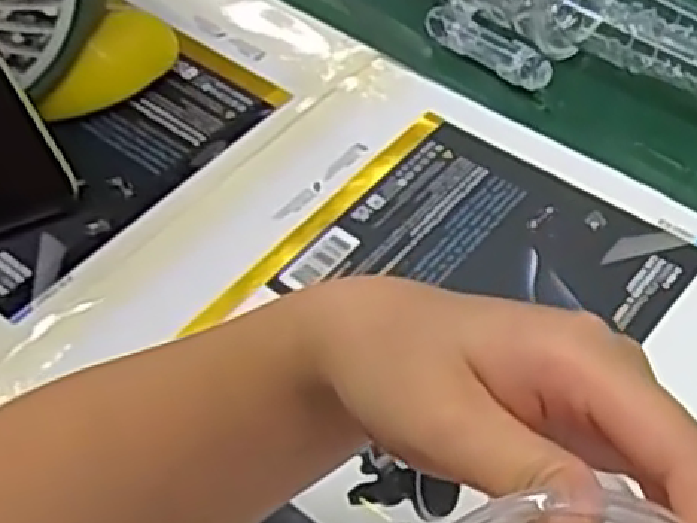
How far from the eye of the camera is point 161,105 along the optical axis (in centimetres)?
63.5

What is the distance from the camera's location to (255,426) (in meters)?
0.31

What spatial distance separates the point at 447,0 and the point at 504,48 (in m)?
0.07

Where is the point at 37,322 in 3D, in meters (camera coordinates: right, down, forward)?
(-0.150, 0.033, 0.554)

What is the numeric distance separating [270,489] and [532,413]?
4.89 inches

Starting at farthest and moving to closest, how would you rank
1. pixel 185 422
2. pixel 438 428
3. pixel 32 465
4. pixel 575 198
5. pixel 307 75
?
pixel 307 75, pixel 575 198, pixel 32 465, pixel 185 422, pixel 438 428

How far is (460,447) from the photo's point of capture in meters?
0.23

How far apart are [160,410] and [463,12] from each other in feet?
1.18

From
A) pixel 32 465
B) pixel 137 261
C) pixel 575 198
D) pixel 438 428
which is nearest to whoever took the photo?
pixel 438 428

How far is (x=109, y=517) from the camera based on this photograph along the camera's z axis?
0.35 m

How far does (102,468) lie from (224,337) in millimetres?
70

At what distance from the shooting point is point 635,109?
55.3cm

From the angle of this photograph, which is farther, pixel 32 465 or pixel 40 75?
pixel 40 75

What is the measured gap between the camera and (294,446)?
0.31m

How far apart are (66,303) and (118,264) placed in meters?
0.03

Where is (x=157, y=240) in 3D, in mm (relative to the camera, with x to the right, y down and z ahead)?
(-95, -10, 562)

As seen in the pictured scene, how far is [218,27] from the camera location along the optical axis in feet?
2.17

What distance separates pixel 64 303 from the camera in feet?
1.84

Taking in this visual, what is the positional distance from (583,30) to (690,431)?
1.399ft

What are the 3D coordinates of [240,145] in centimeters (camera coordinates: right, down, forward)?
(-5.6, -6.7, 59.5)

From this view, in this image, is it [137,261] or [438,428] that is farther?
[137,261]

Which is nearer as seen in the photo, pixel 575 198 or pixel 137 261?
pixel 575 198

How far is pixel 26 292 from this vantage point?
22.23 inches
